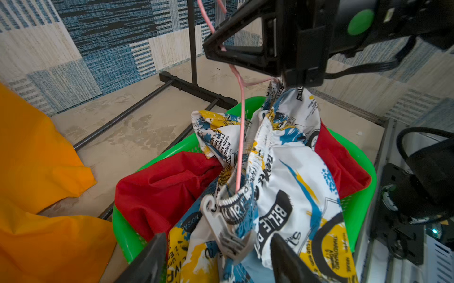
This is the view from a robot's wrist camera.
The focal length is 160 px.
lateral and vertical fingertip move to the white clothespin at 229,241: 0.3 in right; 1.4 in down
distance from fingertips to the printed shorts at 282,171: 4.7 in
the white clothespin at 229,241 along-axis offset from the jaw tips: 0.5 in
